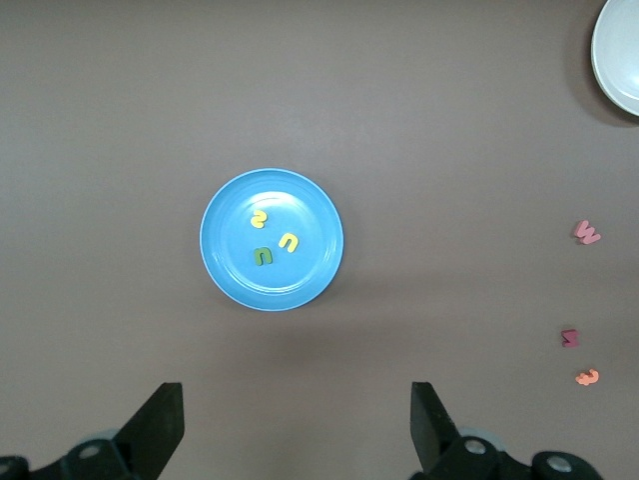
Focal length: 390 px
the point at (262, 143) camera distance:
21 in
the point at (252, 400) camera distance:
23 in
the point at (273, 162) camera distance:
21 in
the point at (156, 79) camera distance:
21 in
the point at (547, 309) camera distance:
22 in
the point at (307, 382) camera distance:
23 in
